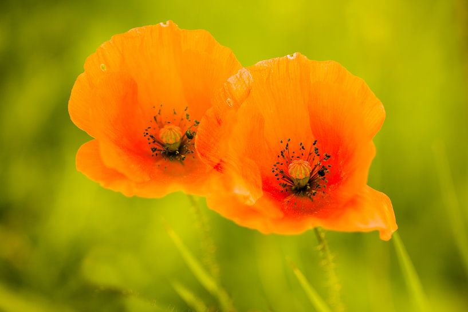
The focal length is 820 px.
What does the flower center at (301, 170) measure across?
a: 4.2 cm
b: 2.3 cm
-> b: 2.3 cm
